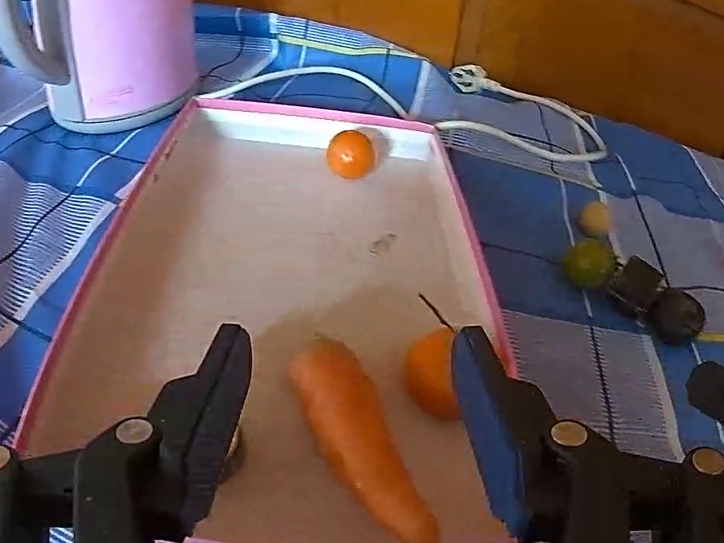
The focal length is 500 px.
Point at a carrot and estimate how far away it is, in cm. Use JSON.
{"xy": [358, 438], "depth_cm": 16.2}
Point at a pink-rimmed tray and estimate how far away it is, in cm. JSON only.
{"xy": [96, 273], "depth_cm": 21.0}
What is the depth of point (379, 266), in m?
0.279
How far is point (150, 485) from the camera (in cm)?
6.7
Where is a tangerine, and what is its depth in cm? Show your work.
Position in the image: (351, 153)
Edge pixels: (326, 154), (376, 154)
Apparent size = 376 − 326 = 50 px
Actual size ≈ 3.5 cm
Distance = focal length × actual size / apparent size = 500 × 3.5 / 50 = 35.0 cm
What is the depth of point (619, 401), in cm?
21.6
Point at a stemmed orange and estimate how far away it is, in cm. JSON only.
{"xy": [434, 374], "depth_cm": 18.9}
